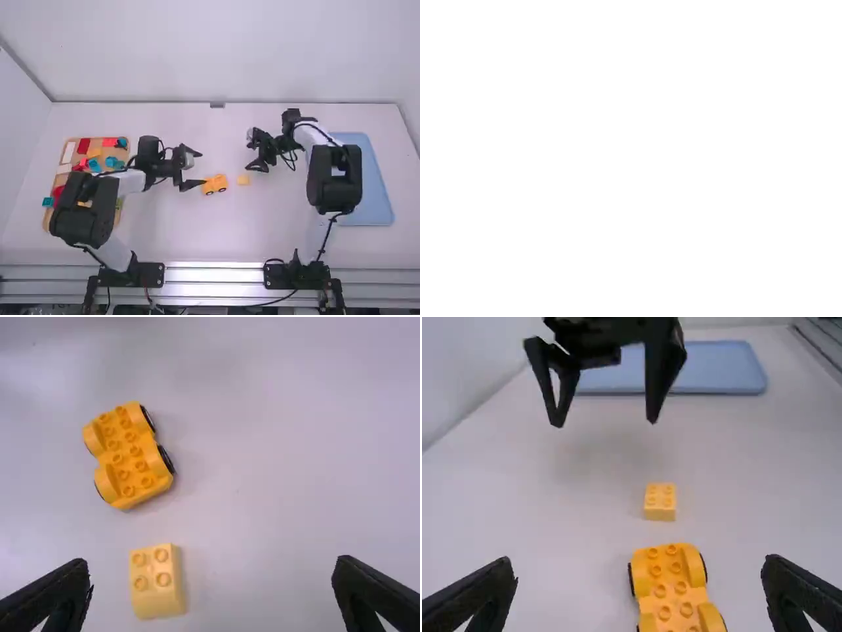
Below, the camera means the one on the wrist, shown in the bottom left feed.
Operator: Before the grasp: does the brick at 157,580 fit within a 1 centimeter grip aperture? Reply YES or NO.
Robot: NO.
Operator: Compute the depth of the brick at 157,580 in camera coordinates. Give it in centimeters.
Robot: 16.8 centimeters.
